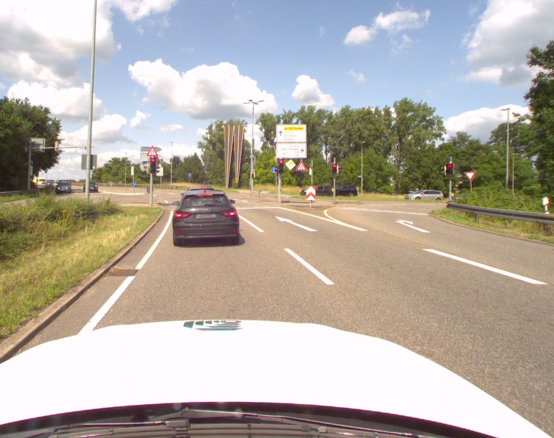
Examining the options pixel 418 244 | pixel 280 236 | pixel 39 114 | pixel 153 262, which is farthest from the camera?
pixel 39 114

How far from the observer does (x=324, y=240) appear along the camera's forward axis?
33.5ft

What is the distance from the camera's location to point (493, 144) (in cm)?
8960

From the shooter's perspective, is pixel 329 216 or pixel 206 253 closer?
pixel 206 253

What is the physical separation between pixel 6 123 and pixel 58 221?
100ft

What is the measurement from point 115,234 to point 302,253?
5.15 metres

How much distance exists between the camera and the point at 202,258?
7.54 meters

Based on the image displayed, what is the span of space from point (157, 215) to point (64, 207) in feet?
23.0

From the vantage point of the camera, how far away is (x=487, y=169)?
83.7 metres

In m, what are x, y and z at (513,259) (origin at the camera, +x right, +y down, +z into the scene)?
(4.76, 0.78, 8.67)

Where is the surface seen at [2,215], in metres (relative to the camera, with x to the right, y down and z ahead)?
(-5.43, -0.03, 6.17)

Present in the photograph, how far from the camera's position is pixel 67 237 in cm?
766

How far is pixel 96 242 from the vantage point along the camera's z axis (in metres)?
7.82

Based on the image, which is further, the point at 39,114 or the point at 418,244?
the point at 39,114

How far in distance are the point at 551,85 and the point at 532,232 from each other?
19673 mm

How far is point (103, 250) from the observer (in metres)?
7.12

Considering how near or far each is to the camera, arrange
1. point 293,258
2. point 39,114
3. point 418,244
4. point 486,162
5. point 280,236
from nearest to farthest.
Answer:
point 293,258 < point 418,244 < point 280,236 < point 39,114 < point 486,162

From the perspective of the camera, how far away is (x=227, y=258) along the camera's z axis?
7538 millimetres

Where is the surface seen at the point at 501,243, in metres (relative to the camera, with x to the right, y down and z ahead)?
(5.82, 0.58, 11.10)

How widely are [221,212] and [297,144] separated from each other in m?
19.0

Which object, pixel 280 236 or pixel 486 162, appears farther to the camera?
pixel 486 162

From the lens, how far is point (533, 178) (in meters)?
79.1

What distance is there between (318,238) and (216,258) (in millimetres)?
3864
